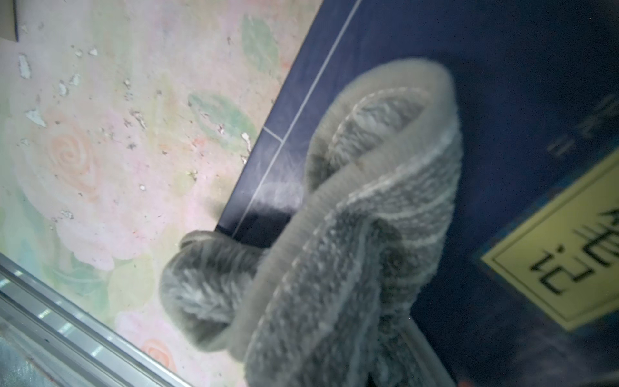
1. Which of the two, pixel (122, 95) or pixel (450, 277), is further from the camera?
pixel (122, 95)
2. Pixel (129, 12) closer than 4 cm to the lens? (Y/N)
N.
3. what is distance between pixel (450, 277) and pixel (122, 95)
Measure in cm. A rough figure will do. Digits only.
16
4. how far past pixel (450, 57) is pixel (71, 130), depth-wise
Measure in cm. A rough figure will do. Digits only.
5
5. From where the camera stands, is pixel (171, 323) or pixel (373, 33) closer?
pixel (373, 33)
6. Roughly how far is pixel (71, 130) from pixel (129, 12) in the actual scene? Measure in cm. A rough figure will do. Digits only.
7
